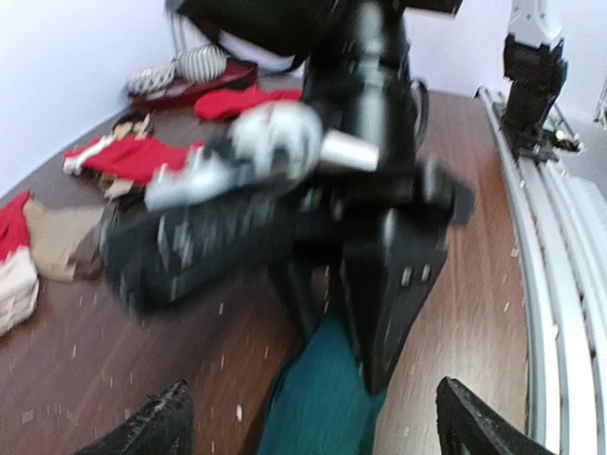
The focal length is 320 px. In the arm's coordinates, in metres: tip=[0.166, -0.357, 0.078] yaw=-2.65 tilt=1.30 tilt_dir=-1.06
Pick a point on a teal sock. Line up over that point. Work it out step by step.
Teal sock: at (322, 398)
Where the gripper would land: (318, 418)
Error right in the image ≈ 0.001 m
Error up in the image ≈ 0.008 m
Image right, in the arm's axes = (cos(yaw), sin(yaw)) = (cos(-2.65), sin(-2.65)) = (-0.882, -0.472)
Image up, in the arm's axes = (-sin(yaw), cos(yaw)) = (0.472, -0.882)
Move = error right × image right + error up × image up = 0.001 × (-0.882, -0.472) + 0.008 × (0.472, -0.882) = (0.003, -0.008) m
Target = tip + move = (0.166, -0.357) + (0.003, -0.008) = (0.169, -0.365) m
Distance to move = √(0.003² + (-0.008)²) = 0.009 m
Lined up before the move (within 0.02 m)? 0.009 < 0.02, so yes
